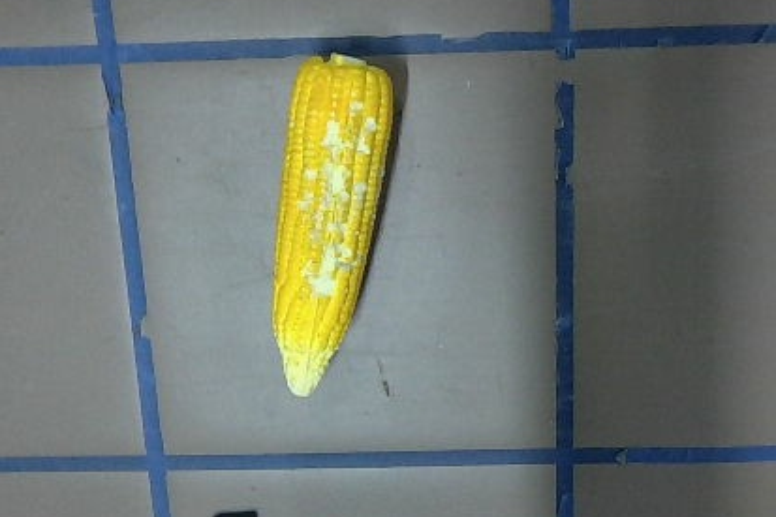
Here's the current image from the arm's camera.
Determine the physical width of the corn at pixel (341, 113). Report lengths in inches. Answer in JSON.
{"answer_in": 1.9}

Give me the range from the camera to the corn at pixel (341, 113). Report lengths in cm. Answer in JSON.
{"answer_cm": 42.0}

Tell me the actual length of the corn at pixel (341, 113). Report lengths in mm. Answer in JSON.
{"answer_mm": 183}

